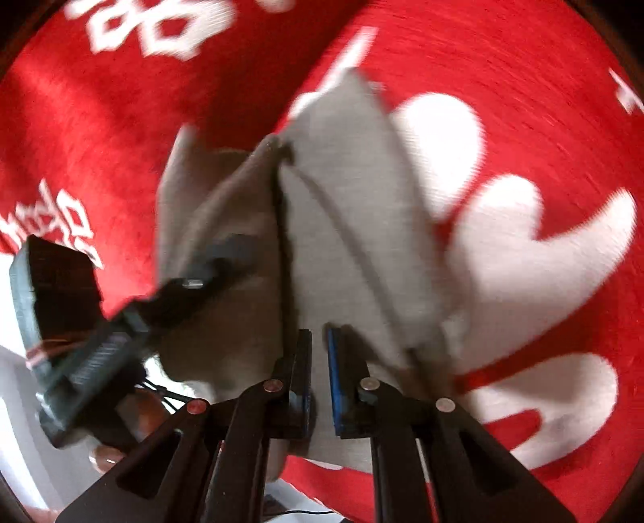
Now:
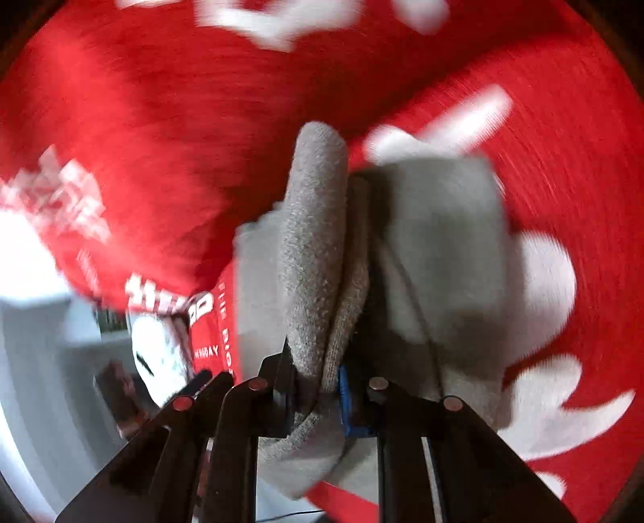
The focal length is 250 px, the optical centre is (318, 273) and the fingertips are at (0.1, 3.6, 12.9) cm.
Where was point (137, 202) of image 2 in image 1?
[118, 211]
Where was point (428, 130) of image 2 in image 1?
[323, 81]
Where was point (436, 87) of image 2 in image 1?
[325, 51]
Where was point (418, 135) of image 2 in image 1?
[318, 88]
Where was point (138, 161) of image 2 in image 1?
[113, 170]
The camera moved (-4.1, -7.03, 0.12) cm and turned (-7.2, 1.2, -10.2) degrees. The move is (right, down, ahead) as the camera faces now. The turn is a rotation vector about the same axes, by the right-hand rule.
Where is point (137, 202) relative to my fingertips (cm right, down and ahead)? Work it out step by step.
In image 1: (118, 211)
Lens distortion: too large to triangulate
Depth by eye ≈ 21.0 cm
Right of the camera ≈ -19.6 cm
Down from the camera ≈ -7.8 cm
Offset = (right, down, depth) − fingertips = (-19.6, -7.8, 21.0) − (0.1, 3.6, 12.9) = (-19.7, -11.4, 8.1) cm
Would the fingertips close on that exact spot? no
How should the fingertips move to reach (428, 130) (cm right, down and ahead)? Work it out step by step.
In image 1: (323, 81)
Lens distortion: too large to triangulate
Depth by eye ≈ 12.9 cm
Right of the camera ≈ 7.0 cm
Down from the camera ≈ -9.2 cm
Offset = (right, down, depth) − fingertips = (7.0, -9.2, 12.9) − (0.1, 3.6, 12.9) = (6.9, -12.8, 0.0) cm
Would the fingertips close on that exact spot? no
